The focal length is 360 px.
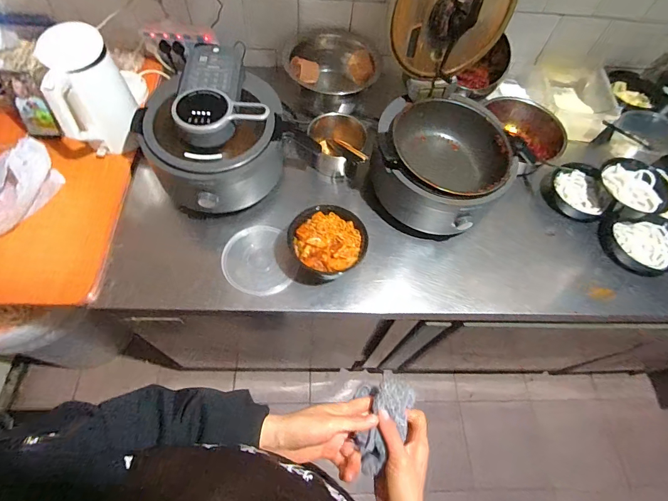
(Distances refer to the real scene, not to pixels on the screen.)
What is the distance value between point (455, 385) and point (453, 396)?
0.047 m

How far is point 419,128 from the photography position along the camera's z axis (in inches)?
37.30

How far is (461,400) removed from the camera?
1614mm

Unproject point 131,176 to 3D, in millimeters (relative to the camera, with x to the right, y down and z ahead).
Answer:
(-522, -191, 926)

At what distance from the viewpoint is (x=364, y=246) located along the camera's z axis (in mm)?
805

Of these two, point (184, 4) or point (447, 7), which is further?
point (184, 4)

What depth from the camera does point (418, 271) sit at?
0.925 meters

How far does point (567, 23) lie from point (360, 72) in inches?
26.36

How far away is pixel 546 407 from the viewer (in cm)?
165.6

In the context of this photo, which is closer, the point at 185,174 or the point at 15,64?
the point at 185,174

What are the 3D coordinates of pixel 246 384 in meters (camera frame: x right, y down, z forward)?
(-0.372, 0.567, 1.548)

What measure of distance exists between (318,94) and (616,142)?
94.6 cm

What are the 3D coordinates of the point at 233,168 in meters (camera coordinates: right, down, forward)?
(-0.213, -0.174, 0.767)

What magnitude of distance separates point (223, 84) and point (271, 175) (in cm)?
22.0

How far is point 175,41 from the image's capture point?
1.054 metres

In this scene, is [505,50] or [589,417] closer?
[505,50]

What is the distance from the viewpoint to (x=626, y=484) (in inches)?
59.29

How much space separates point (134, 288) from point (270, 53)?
32.59 inches

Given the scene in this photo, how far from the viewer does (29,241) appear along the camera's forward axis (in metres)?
0.802

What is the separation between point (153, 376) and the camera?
1.530m

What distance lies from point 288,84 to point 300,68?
20.8 cm

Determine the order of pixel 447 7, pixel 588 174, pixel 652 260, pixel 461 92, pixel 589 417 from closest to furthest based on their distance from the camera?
pixel 447 7 < pixel 652 260 < pixel 588 174 < pixel 461 92 < pixel 589 417

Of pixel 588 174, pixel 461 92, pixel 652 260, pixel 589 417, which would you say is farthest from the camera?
pixel 589 417
